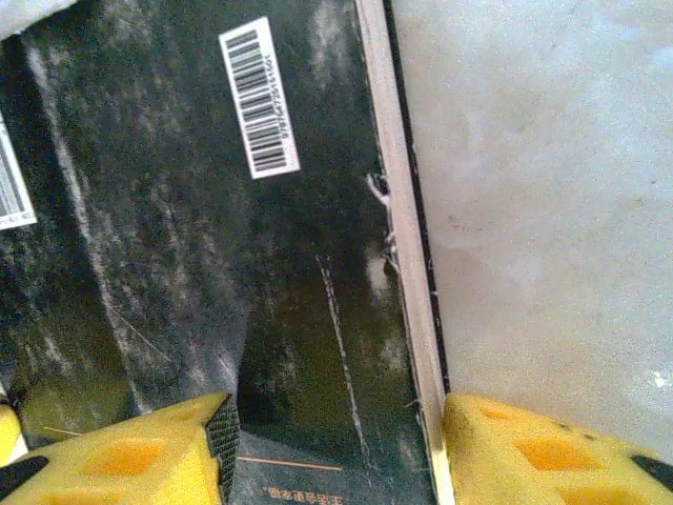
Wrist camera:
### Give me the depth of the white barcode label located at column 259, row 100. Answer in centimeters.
Roughly 8.6 cm.

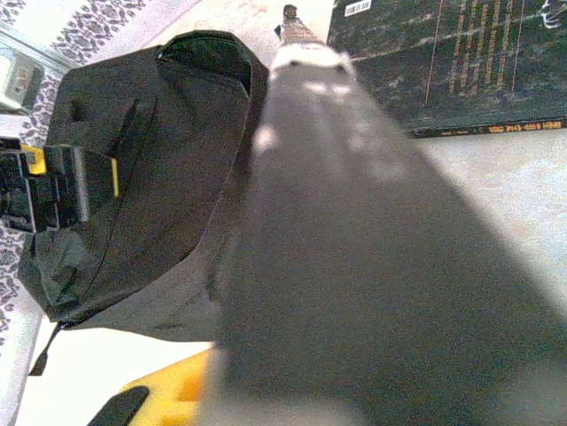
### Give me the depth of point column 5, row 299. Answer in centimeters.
Roughly 64.2 cm.

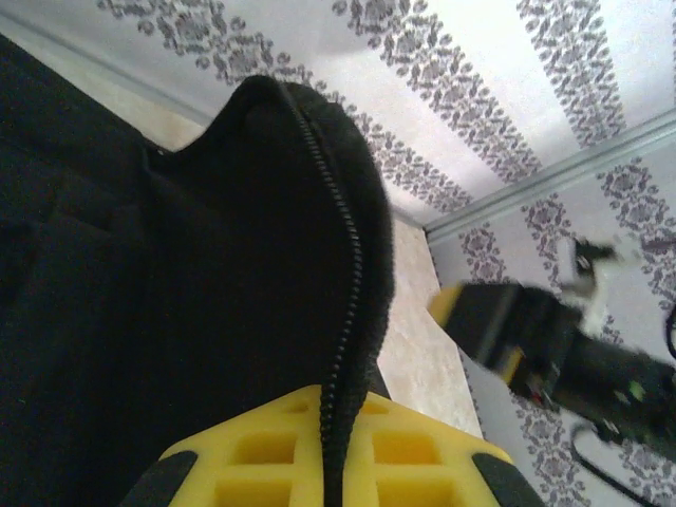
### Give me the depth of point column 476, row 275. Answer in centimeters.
Roughly 83.4 cm.

